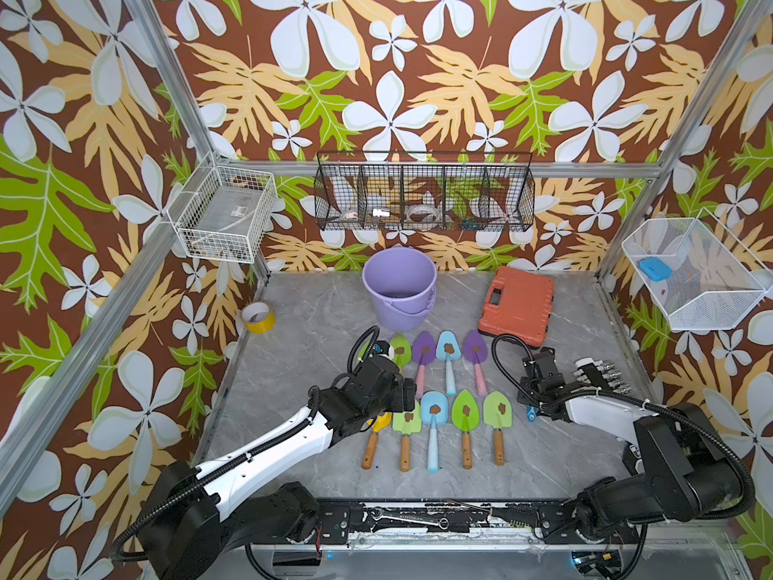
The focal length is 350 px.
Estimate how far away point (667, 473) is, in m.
0.45
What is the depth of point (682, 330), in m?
0.89
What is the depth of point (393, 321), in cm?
109.0
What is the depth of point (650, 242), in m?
1.02
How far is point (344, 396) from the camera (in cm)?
62.9
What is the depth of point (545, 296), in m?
1.09
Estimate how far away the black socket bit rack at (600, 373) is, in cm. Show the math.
Real size: about 13.4 cm
Edges: (575, 366), (624, 380)
Apparent size = sqrt((624 - 575)^2 + (380 - 366)^2) = 51 px
Distance from the camera = focal length * real size / apparent size = 350 * 13.4 / 51 = 92.0 cm
